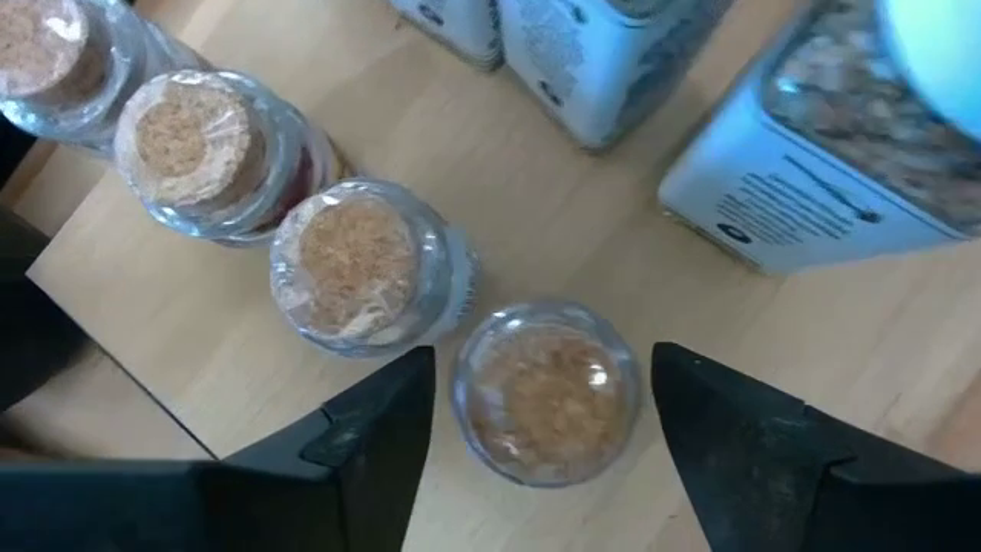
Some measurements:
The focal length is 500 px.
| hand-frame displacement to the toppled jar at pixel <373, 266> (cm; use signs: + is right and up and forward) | [-3, 2, 0] |
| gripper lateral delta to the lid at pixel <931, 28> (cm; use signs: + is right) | 4 |
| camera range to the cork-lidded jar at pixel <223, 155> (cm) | 10 |
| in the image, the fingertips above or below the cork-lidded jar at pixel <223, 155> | below |
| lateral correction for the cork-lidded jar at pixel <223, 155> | left |
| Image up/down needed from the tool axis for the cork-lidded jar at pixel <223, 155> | up |
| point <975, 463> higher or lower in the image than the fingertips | lower |
